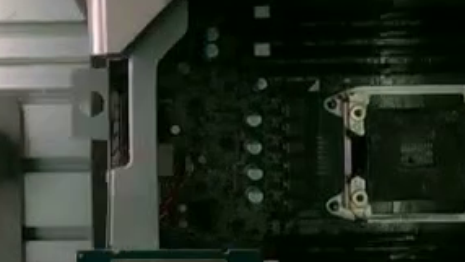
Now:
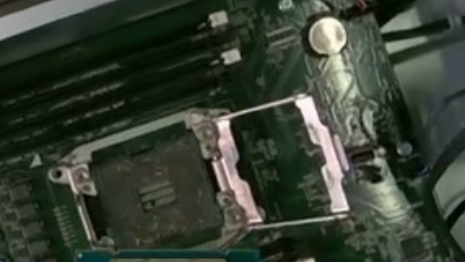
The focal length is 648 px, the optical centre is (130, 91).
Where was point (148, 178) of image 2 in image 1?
[415, 135]
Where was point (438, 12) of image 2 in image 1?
out of view
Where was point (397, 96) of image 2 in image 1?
out of view
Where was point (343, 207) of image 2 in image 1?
out of view
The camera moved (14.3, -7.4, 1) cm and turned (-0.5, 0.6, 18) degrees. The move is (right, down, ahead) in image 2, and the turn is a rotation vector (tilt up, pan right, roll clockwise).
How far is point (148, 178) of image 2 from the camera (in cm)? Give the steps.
Match in image 1: (415, 135)
Lens distortion: small
Corrected for the turn = (415, 135) rotated by (0.5, -0.6, -18) degrees = (406, 40)
Shift in x = 406 − 148 = 258 px
Pixels from centre = 406 − 130 = 276 px
Depth = (focal length × move right − pixels from centre × move ahead) ÷ shift = (648 × 14.3 − 276 × 1) ÷ 258 = (9266.4 − 276) ÷ 258 = 8990.4 ÷ 258 = 34.8 cm
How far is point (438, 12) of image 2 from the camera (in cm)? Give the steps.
Match in image 1: out of view, so can't triangulate
Estimated depth ≈ 36.5 cm
